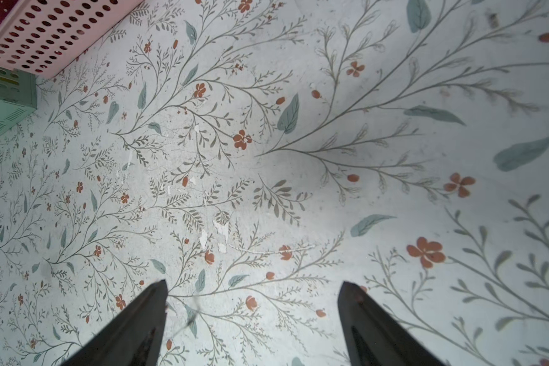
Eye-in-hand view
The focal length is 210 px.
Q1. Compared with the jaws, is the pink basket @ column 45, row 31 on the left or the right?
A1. left

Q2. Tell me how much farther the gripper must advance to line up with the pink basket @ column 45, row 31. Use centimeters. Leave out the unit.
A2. 26.3

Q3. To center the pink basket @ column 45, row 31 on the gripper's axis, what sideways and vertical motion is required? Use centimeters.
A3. left 28.4; up 12.3

